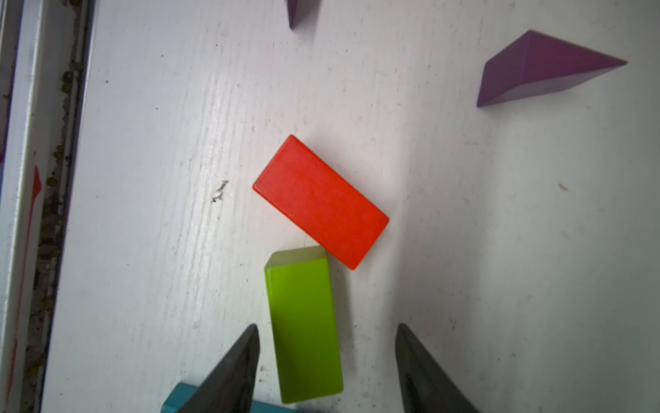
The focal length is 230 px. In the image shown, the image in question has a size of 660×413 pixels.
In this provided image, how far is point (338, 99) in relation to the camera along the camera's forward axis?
0.440 feet

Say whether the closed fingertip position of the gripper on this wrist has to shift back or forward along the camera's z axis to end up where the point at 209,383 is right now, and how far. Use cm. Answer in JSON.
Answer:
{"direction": "back", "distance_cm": 3.0}

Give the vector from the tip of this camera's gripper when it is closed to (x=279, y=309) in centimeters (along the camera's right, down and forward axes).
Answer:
(-2.3, -0.6, 1.1)

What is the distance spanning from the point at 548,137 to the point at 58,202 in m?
0.294

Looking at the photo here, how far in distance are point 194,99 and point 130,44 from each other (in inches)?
1.62

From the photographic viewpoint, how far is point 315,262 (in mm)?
107

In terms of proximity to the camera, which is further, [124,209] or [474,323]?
[474,323]

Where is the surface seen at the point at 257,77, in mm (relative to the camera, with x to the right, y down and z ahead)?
(-39, -66, 129)

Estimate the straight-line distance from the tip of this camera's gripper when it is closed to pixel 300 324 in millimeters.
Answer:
18

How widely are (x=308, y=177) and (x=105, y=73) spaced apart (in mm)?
123

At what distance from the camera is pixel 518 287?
149 millimetres

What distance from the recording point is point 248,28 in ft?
0.420

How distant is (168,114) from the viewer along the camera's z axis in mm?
125

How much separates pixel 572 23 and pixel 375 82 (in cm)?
13.5

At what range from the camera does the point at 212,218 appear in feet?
0.424

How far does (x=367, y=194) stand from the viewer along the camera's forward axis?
13.8 cm

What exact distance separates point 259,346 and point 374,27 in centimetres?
16.7

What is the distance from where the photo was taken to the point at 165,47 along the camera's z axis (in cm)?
12.4

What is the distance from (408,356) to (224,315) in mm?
101

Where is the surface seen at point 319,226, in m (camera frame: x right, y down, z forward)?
(-0.004, 0.010, 0.107)

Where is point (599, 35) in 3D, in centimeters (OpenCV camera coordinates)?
(17.6, -10.2, 15.0)

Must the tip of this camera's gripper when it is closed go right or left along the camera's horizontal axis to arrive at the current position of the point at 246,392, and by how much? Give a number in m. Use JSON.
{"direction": "left", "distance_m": 0.030}

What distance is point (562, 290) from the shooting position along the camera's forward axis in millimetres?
152

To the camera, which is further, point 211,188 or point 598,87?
point 598,87

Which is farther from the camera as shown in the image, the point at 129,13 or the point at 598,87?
the point at 598,87
